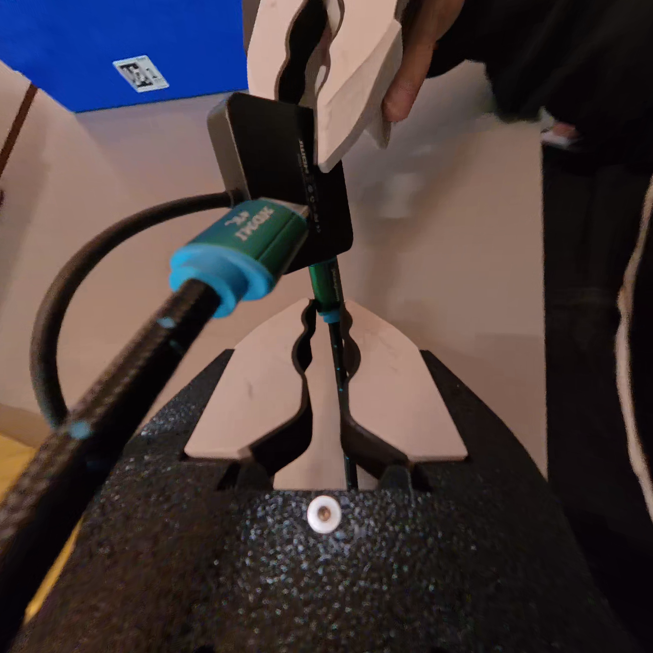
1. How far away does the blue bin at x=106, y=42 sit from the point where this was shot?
around 25.0 cm
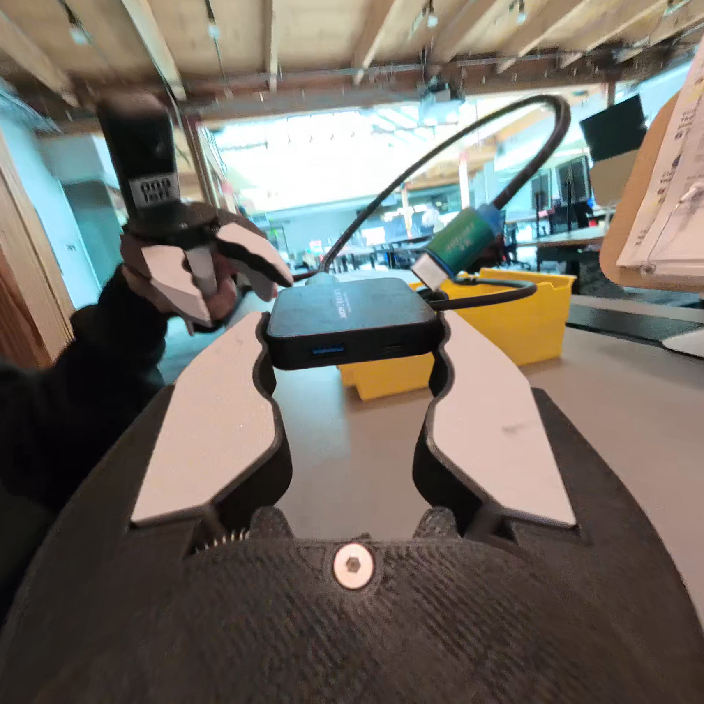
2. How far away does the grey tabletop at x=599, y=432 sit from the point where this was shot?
around 27.9 cm
